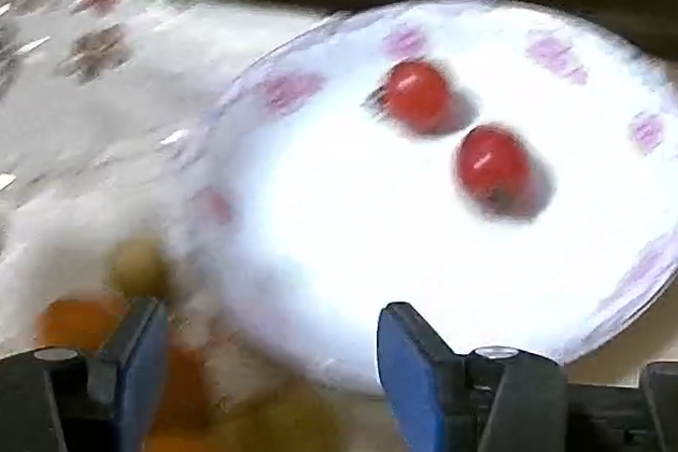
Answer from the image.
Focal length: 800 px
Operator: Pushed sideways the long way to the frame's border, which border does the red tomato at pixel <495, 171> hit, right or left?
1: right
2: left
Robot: 2
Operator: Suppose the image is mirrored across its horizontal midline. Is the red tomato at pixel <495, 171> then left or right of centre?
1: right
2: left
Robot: 1
